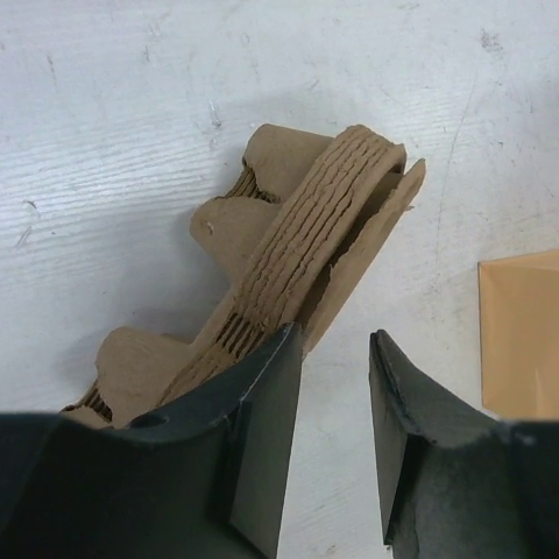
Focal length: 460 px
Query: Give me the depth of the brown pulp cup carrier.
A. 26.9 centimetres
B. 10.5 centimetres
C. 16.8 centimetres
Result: C.
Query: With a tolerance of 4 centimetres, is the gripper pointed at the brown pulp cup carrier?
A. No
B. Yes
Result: B.
